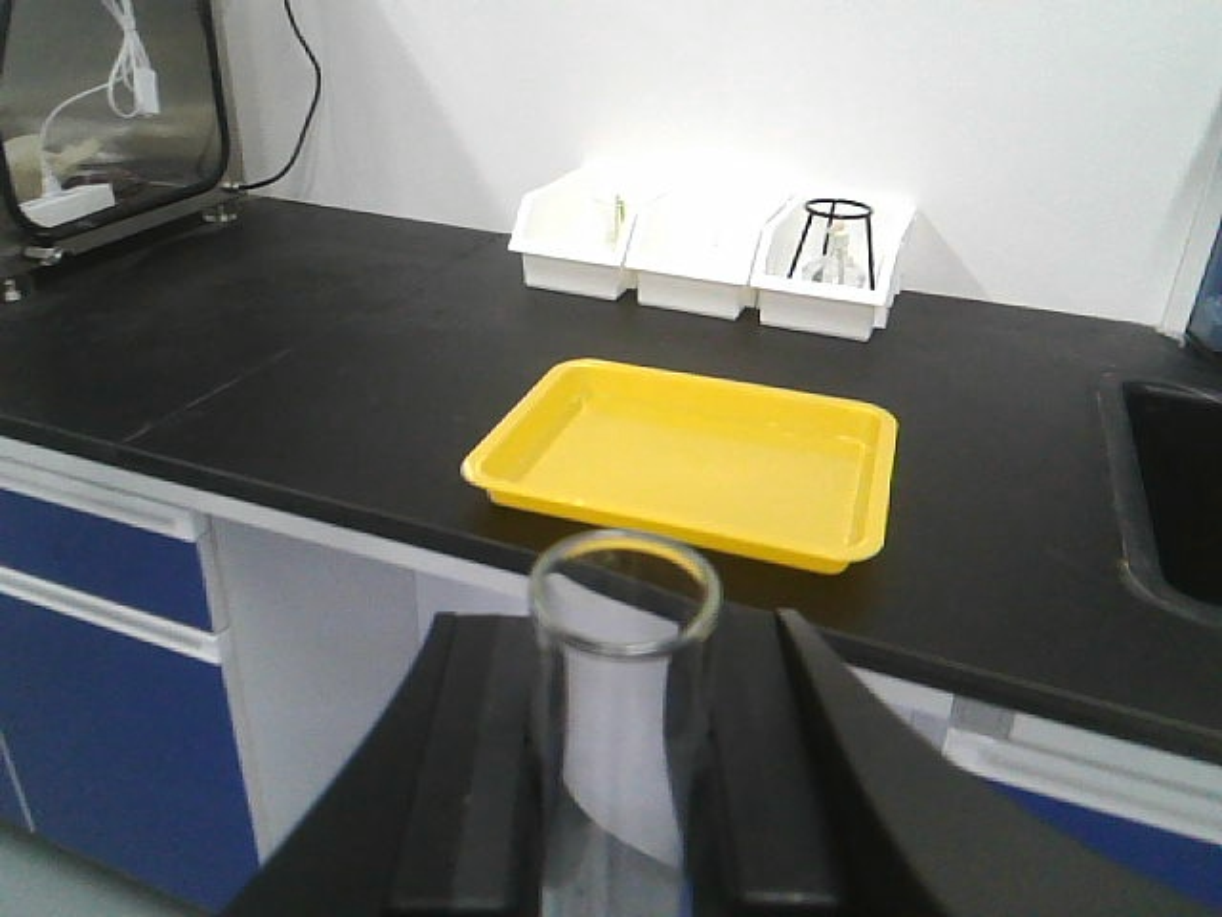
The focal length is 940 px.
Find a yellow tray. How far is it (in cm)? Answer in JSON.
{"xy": [760, 472], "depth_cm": 83.0}
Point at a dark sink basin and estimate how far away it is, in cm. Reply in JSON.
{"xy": [1165, 425], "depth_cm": 96.3}
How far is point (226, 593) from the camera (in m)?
0.959
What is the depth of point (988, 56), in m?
1.138
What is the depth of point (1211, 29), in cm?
104.6
